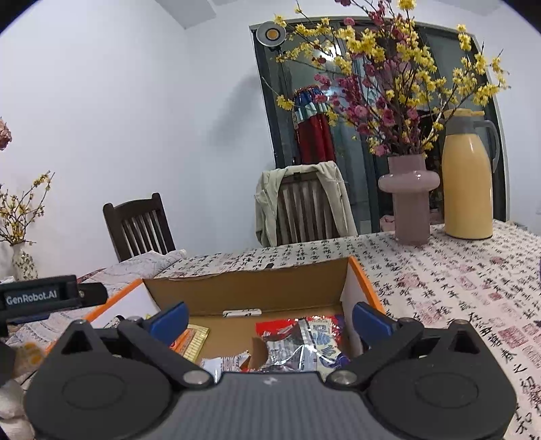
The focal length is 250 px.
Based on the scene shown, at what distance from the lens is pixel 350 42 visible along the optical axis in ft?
0.819

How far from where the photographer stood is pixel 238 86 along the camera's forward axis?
1.743 m

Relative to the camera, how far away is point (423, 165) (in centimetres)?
46.4

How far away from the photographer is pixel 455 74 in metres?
0.345

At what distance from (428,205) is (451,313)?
32.4 centimetres

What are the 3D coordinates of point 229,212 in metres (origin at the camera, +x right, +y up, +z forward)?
(-0.327, 0.247, 1.920)

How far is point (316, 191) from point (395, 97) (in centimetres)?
92.7

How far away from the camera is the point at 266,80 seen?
179.1 centimetres

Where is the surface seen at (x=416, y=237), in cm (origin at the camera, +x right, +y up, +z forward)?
(32.4, 1.6, 50.0)

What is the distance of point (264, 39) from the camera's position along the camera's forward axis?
1.196 meters

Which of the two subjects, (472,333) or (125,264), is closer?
(472,333)

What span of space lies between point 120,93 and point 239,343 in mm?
1299

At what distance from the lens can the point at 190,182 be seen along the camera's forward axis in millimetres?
1677

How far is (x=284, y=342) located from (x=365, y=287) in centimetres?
9.5

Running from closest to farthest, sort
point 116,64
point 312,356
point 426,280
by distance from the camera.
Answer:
1. point 312,356
2. point 426,280
3. point 116,64

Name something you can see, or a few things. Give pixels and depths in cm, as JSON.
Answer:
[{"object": "yellow thermos jug", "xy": [468, 183], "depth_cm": 43.1}, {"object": "gold packet", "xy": [194, 342], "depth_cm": 28.9}, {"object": "box", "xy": [250, 288], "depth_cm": 34.3}]

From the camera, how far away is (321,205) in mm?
1354

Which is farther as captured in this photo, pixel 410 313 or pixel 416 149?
pixel 416 149
